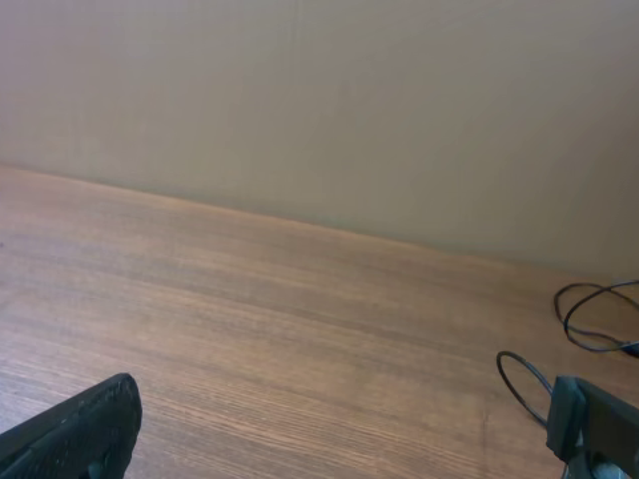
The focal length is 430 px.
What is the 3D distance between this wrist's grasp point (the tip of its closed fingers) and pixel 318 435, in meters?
0.241

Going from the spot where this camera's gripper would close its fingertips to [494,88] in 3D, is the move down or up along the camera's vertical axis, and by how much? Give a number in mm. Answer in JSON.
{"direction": "up", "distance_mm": 227}

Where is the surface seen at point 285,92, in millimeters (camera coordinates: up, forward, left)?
(205, 604, 46)

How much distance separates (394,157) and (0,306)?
472 millimetres

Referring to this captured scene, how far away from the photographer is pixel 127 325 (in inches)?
16.06

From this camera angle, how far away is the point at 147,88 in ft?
2.152

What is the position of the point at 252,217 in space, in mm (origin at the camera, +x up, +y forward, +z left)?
(33, 657, 99)

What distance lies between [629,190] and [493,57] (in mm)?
249

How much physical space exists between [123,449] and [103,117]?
0.711 metres

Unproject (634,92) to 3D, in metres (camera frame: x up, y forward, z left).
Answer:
(0.178, 0.490, -0.381)

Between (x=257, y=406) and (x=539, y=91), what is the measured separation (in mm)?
487

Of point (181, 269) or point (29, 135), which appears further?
point (29, 135)

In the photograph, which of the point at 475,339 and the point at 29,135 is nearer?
the point at 475,339

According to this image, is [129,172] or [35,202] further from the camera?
[129,172]

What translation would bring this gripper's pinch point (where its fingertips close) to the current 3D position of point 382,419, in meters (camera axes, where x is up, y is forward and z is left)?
(-0.104, 0.233, -0.042)

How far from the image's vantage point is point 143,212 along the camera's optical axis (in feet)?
2.089

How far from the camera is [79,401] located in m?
0.079

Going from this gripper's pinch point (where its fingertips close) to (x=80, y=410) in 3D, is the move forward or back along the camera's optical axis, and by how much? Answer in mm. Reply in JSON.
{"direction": "back", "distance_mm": 17}

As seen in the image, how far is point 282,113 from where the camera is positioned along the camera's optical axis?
2.026 ft

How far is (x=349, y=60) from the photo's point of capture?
56.5 cm

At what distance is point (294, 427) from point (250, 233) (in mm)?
336

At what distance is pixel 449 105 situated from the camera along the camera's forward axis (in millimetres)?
554

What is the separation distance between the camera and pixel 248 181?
67.2cm

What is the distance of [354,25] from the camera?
546 mm

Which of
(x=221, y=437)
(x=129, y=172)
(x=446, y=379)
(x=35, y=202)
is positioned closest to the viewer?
(x=221, y=437)

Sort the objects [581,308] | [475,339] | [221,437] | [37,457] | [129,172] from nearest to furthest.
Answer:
[37,457] → [221,437] → [475,339] → [581,308] → [129,172]

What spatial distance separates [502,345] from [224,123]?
48.2cm
